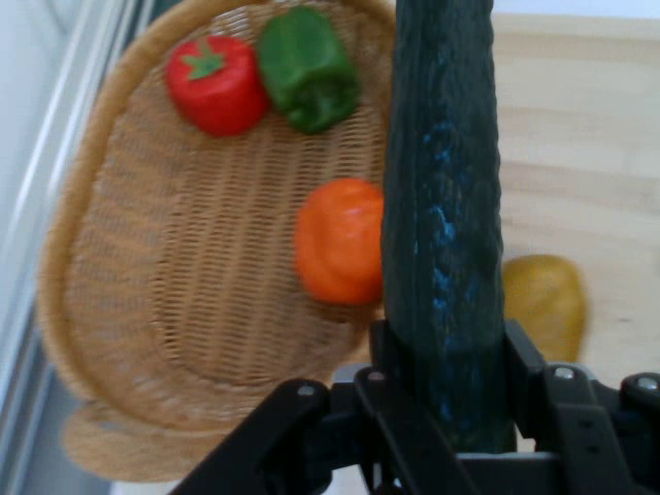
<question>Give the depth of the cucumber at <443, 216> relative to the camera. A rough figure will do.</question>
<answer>0.16 m</answer>
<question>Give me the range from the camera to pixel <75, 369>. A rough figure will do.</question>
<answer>0.41 m</answer>
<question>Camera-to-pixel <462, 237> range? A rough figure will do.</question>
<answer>0.16 m</answer>
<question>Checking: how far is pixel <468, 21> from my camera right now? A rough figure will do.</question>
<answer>0.17 m</answer>
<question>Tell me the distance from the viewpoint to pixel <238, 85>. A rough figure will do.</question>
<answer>0.48 m</answer>
